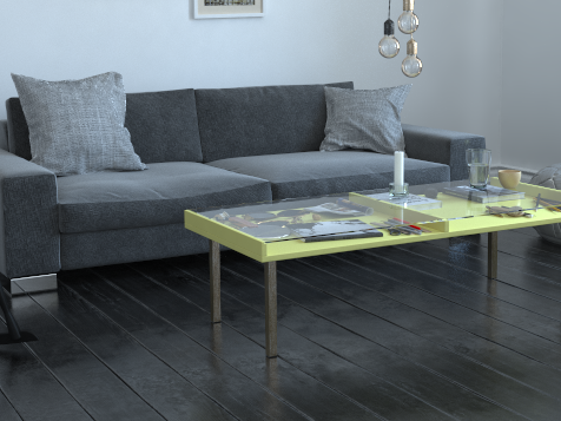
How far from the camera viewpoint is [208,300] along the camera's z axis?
401 centimetres

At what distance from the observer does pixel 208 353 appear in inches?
134

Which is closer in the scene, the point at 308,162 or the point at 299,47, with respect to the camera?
the point at 308,162

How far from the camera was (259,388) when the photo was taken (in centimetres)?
309

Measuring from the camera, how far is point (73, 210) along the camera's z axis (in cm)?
410

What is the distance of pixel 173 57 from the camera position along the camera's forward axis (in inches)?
215

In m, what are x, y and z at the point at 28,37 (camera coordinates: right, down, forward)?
(-1.25, -0.86, 5.07)

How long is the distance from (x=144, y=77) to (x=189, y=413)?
2.83 meters

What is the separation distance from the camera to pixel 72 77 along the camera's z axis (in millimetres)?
5213

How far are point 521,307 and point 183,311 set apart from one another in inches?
49.3

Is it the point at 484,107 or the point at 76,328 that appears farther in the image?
the point at 484,107

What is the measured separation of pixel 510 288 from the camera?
417cm

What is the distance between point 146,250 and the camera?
431 cm

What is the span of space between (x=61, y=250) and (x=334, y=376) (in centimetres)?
145

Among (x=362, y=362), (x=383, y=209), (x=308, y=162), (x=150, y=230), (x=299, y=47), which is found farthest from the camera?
(x=383, y=209)

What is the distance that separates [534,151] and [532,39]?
2.21ft

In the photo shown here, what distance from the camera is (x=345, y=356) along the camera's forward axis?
3.37 m

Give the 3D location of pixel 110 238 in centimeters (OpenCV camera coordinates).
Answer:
(-70, 11, 423)

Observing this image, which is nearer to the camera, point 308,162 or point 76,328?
point 76,328

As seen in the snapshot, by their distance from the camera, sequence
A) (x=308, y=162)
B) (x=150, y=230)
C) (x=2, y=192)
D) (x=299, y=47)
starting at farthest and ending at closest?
(x=299, y=47) → (x=308, y=162) → (x=150, y=230) → (x=2, y=192)

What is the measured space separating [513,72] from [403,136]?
1.47 m

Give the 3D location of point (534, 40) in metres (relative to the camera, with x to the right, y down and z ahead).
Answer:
(1.51, -1.02, 6.23)

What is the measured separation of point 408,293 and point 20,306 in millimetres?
1499
